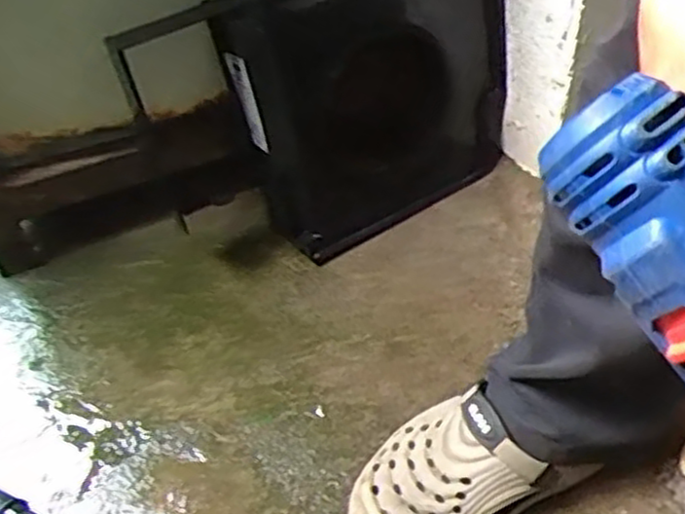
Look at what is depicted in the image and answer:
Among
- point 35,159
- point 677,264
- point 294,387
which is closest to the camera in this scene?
point 677,264

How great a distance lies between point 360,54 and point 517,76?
208mm

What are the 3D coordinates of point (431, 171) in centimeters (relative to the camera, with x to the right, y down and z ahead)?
(11.3, -10.8, 93.7)

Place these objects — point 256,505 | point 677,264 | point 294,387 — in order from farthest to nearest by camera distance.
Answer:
point 294,387 > point 256,505 > point 677,264

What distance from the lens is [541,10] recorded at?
795mm

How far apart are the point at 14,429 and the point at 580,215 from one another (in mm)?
718

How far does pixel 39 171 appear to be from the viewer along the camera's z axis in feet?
2.926

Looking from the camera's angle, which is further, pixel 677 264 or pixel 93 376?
pixel 93 376

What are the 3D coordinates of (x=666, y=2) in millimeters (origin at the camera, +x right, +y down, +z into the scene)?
(130, -102, 294)

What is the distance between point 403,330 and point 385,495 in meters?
0.225

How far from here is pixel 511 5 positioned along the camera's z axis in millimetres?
851

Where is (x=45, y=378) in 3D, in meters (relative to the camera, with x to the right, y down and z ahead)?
(-0.326, 0.133, 0.831)

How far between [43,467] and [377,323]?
0.374m

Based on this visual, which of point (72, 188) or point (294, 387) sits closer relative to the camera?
point (294, 387)

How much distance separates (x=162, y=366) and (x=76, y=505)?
0.165 metres

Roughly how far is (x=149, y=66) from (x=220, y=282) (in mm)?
268

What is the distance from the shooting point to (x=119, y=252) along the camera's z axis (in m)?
0.955

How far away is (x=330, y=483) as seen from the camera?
714mm

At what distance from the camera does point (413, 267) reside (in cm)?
88.3

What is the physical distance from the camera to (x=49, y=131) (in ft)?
2.805

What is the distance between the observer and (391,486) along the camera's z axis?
0.644 meters

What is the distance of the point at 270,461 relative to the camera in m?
0.734
